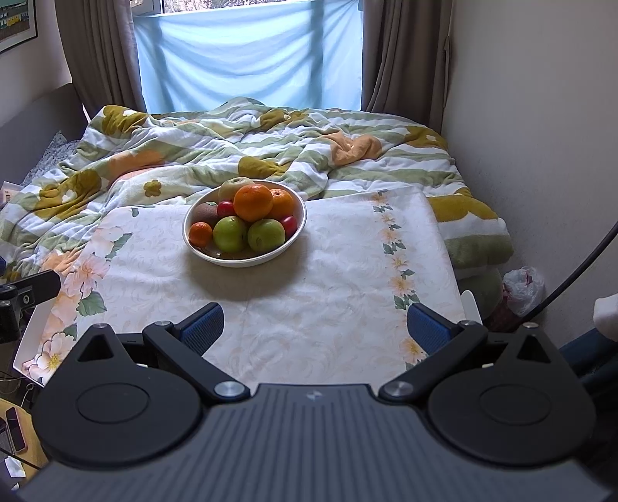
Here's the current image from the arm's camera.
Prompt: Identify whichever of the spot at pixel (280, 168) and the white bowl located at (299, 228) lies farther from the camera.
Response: the spot at pixel (280, 168)

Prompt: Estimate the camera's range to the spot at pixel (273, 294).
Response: 38.0 cm

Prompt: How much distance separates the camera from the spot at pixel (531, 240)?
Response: 71.5 cm

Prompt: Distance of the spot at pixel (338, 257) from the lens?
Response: 42.6 cm

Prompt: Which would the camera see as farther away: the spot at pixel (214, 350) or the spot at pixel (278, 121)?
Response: the spot at pixel (278, 121)

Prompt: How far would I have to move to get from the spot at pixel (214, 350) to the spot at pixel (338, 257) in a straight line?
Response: 22.0 cm

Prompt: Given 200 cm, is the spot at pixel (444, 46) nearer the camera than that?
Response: yes

